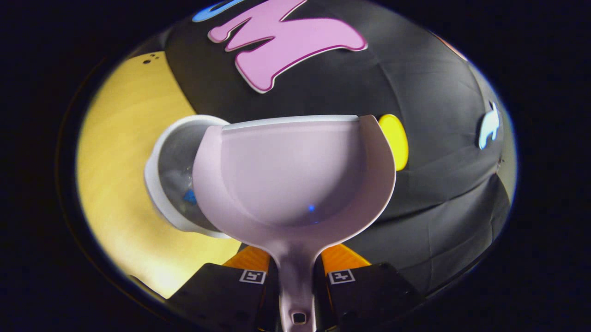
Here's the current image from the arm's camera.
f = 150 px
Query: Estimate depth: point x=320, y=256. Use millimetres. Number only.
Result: 90
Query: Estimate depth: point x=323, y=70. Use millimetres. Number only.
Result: 297
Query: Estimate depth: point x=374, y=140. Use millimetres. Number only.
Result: 142
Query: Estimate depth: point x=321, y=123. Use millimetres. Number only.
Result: 155
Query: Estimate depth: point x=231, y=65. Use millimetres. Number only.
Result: 289
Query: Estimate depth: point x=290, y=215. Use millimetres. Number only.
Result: 140
